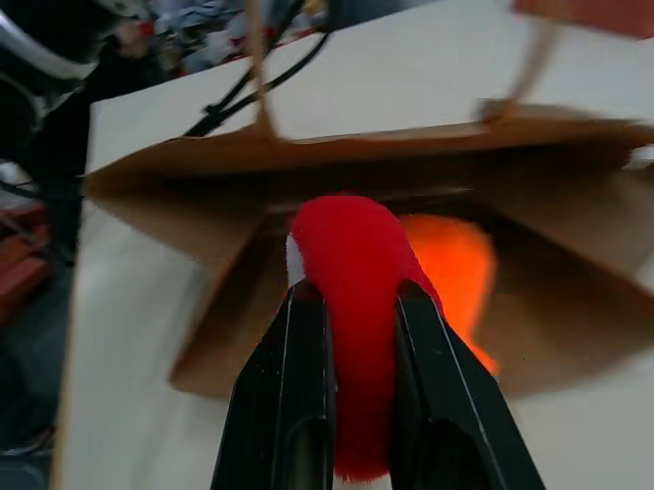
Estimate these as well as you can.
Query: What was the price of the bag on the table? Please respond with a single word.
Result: Unknown
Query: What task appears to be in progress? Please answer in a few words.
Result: Moving soft items at a paper bag
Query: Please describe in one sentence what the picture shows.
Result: A black gripper holds a fuzzy red object over an open brown paper bag on a white table, with a bright orange object visible behind it.
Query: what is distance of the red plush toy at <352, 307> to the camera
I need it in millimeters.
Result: around 72 mm
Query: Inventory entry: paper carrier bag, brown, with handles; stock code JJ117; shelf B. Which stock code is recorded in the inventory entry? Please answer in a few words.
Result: Stock code JJ117
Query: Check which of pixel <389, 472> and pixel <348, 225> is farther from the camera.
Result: pixel <348, 225>
